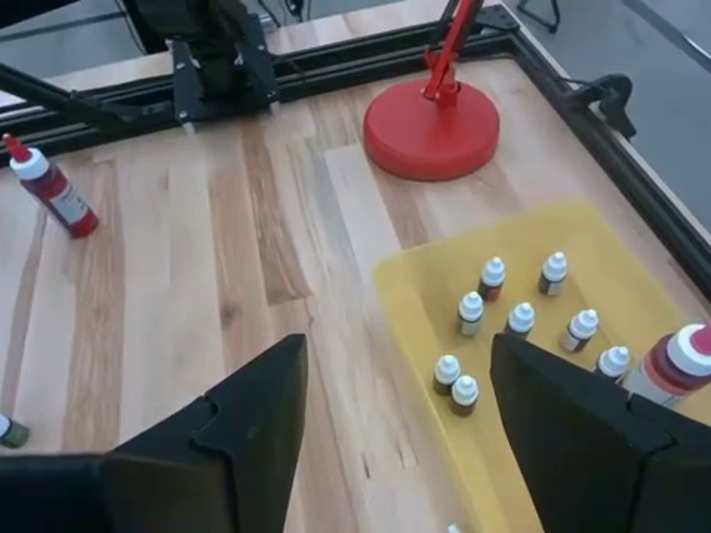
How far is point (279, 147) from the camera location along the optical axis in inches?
21.72

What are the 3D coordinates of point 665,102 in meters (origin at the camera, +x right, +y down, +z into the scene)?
(1.178, -0.622, 1.822)

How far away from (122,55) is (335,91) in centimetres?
200.6

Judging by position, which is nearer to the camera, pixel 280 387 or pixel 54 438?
pixel 280 387

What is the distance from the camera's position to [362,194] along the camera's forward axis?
49.8cm

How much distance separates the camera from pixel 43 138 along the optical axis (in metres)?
0.576

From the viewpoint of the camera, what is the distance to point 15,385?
0.404 m

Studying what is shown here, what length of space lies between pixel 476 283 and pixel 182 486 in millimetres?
397

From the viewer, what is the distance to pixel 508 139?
0.529 meters

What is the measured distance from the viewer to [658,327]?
1.265 feet

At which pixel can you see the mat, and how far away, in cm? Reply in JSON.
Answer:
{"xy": [529, 282], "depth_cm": 42.2}

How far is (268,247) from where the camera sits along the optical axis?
0.467 metres

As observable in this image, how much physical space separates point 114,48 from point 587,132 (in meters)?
2.342

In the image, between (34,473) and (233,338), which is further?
(233,338)

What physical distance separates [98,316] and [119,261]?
6.2 centimetres

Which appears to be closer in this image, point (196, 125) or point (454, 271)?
point (454, 271)

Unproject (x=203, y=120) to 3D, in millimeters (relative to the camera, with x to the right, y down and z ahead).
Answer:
(-180, -173, 570)

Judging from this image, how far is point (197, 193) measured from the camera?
0.521 metres
